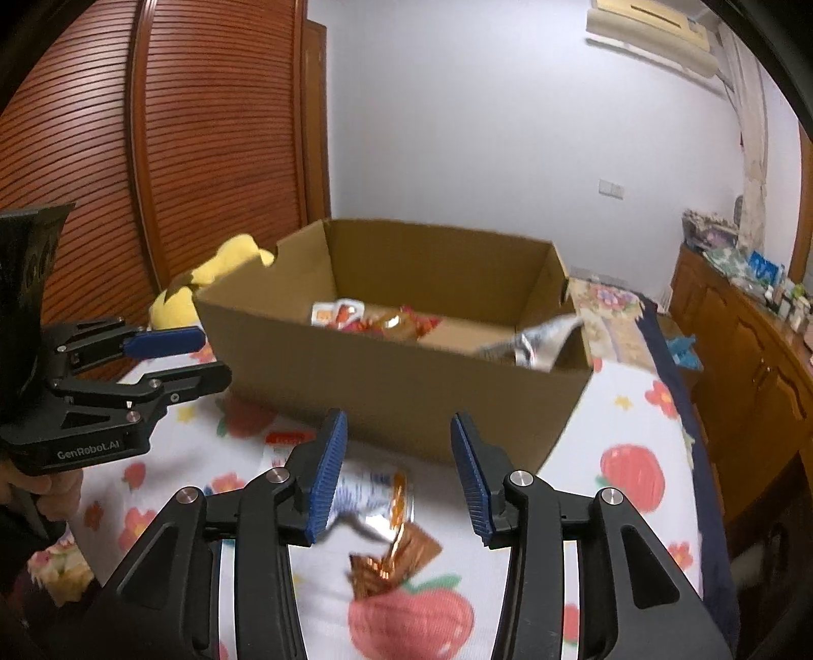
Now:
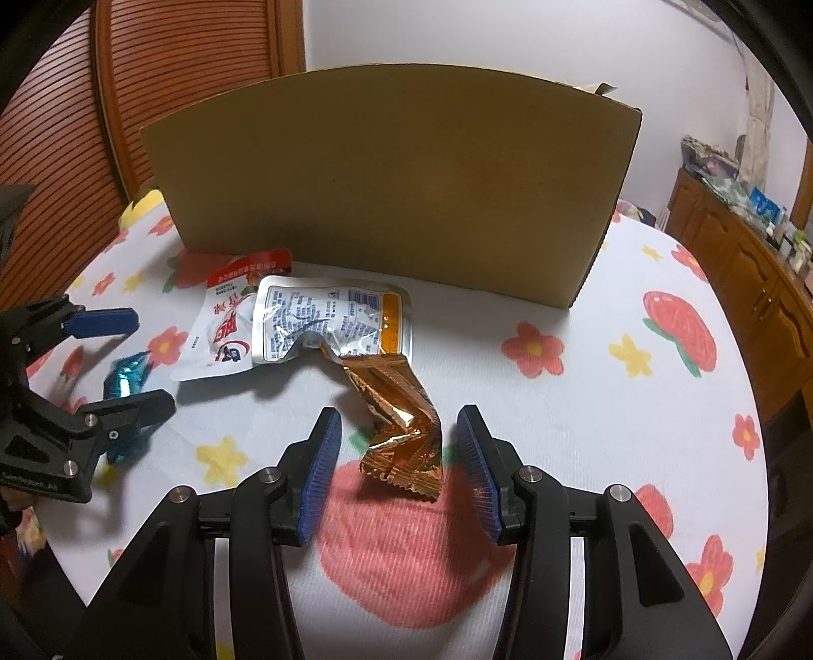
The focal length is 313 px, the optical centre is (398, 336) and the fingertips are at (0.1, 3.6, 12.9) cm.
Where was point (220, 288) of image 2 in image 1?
[277, 448]
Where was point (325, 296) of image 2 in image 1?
[354, 477]
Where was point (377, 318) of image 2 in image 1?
[390, 494]
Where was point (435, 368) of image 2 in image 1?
[429, 529]
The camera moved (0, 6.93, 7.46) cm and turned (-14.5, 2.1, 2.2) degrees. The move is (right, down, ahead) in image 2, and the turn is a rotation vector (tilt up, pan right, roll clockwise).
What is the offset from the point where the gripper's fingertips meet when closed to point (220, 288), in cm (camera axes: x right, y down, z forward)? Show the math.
Match in image 1: (277, 448)
Lens distortion: too large to triangulate
Estimated depth ≈ 17.2 cm
Right of the camera ≈ -11.1 cm
Down from the camera ≈ -3.0 cm
Offset = (right, down, depth) − fingertips = (-11.1, -3.0, 17.2) − (0.1, 3.6, 12.9) = (-11.2, -6.6, 4.3) cm
If I closed now, would that point be between the fingertips? no
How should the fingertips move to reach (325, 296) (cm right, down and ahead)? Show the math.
Match in image 1: (354, 477)
Lens distortion: too large to triangulate
Estimated depth ≈ 15.2 cm
Right of the camera = (x − centre x) × depth ÷ focal length = (325 − 398) × 15.2 ÷ 313 = -3.5 cm
Down from the camera = (y − centre y) × depth ÷ focal length = (296 − 336) × 15.2 ÷ 313 = -1.9 cm
Offset = (right, down, depth) − fingertips = (-3.5, -1.9, 15.2) − (0.1, 3.6, 12.9) = (-3.6, -5.5, 2.3) cm
If I closed now, would that point be between the fingertips? no
